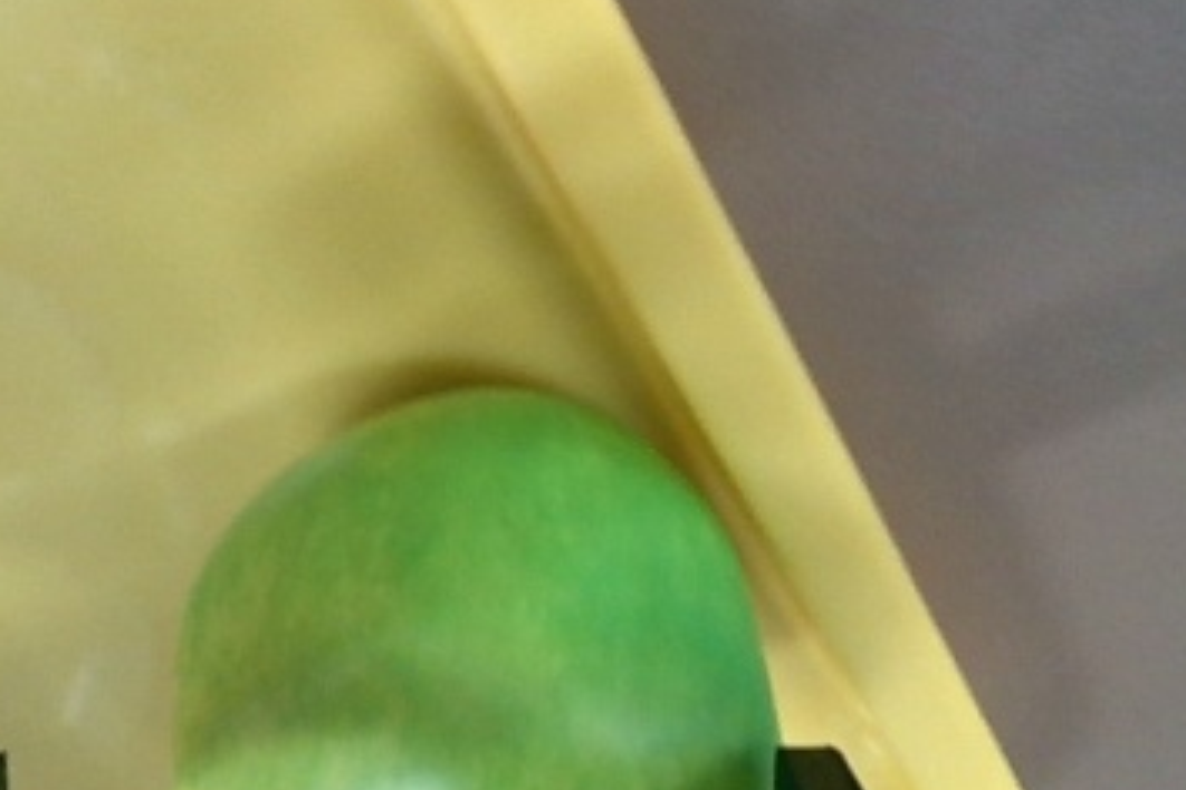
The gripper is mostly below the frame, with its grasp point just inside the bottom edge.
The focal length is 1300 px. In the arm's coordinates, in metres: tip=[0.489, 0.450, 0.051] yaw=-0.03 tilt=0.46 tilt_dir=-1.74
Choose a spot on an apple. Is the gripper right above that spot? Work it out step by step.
Apple: at (474, 751)
Spot straight below the gripper: (394, 774)
Error right in the image ≈ 0.011 m
Error up in the image ≈ 0.020 m
Image right, in the arm's axes = (cos(yaw), sin(yaw)) = (cos(-0.03), sin(-0.03)) = (1.000, -0.030)
Image up, in the arm's axes = (-sin(yaw), cos(yaw)) = (0.030, 1.000)
Move = error right × image right + error up × image up = 0.011 × (1.000, -0.030) + 0.020 × (0.030, 1.000) = (0.012, 0.020) m
Goal = tip + move = (0.489, 0.450) + (0.012, 0.020) = (0.501, 0.470) m
Length of the move = √(0.012² + 0.020²) = 0.023 m
Lined up (within 0.02 m)? 0.023 ≥ 0.02, so no
